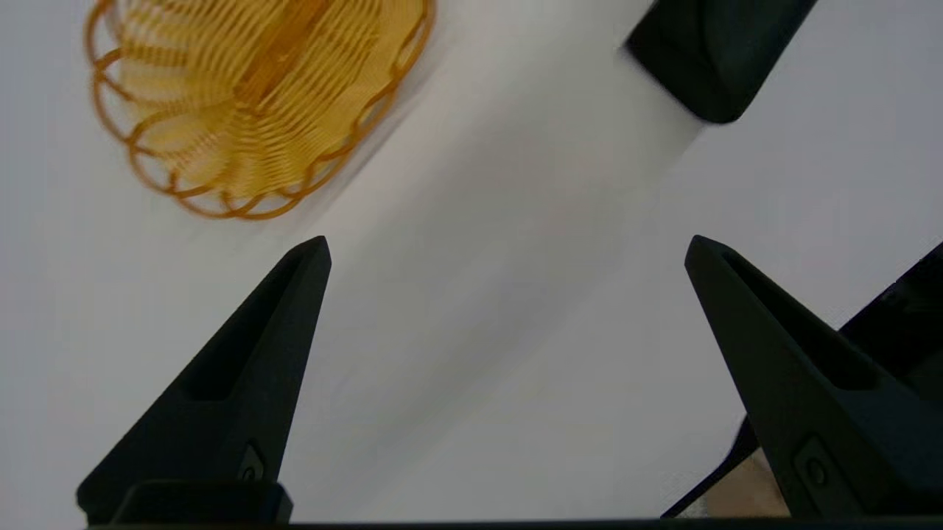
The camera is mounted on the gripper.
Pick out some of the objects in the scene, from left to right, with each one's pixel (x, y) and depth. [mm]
1. yellow wicker basket: [246, 109]; 247 mm
2. black plastic object: [714, 57]; 239 mm
3. black plastic object: [745, 443]; 354 mm
4. black plastic object: [839, 435]; 72 mm

